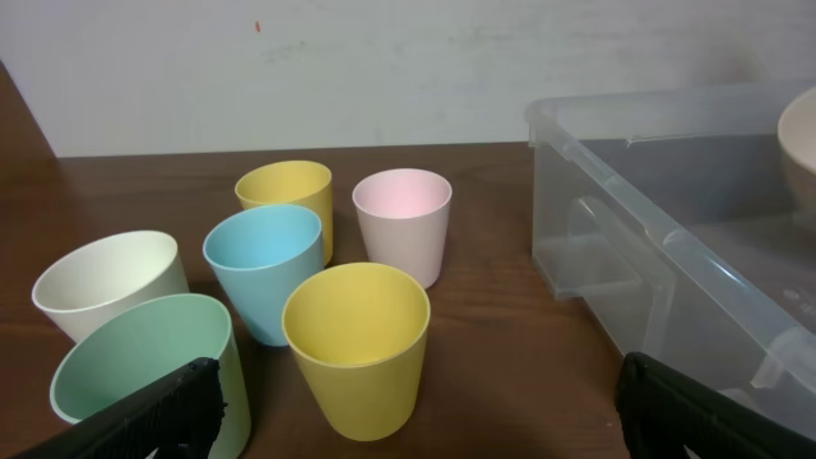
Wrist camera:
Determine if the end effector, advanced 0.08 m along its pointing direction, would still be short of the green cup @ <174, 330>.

yes

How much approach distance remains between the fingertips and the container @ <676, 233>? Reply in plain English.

The forward distance from the fingertips along the gripper's pointing direction to the container @ <676, 233> is 0.089 m.

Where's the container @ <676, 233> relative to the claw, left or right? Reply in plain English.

The side of the gripper that the container @ <676, 233> is on is the right.

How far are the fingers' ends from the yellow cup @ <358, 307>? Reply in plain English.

The distance from the fingertips to the yellow cup @ <358, 307> is 0.161 m.

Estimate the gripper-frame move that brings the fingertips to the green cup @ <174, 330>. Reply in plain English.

The hand-frame displacement from the fingertips to the green cup @ <174, 330> is 0.133 m to the left, 0.081 m down and 0.113 m forward.

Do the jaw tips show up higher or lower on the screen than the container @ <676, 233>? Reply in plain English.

The jaw tips are lower in the camera image.

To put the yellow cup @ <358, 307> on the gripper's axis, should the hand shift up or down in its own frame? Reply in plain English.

For pointing at the yellow cup @ <358, 307>, the required vertical shift in gripper coordinates is down.

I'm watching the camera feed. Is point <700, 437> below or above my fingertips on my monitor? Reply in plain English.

Point <700, 437> appears below the fingertips in the picture.

